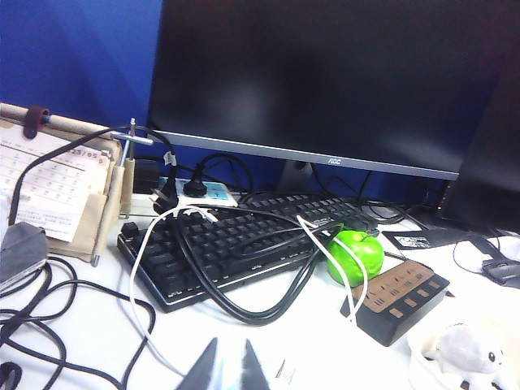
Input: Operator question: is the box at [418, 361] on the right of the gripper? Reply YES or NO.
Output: YES
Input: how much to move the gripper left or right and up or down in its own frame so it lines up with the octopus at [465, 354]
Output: 20.8 cm to the right; 24.3 cm down
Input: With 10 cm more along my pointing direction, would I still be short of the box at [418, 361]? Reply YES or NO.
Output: YES
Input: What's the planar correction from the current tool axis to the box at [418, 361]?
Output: 15.5 cm to the right; 23.6 cm down
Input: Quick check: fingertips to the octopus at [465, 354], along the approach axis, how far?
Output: ~18.7 cm
